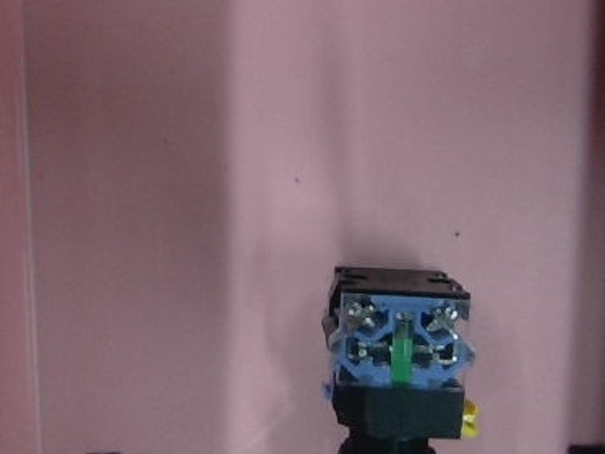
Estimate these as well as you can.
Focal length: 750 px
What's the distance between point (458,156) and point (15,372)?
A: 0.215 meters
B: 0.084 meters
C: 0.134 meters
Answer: C
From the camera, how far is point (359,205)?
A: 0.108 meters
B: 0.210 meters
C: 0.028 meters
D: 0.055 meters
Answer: B
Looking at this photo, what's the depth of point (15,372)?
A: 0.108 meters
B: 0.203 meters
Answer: B
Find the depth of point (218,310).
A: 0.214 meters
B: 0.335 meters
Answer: A
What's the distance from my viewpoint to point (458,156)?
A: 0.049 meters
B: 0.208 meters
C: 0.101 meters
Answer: B
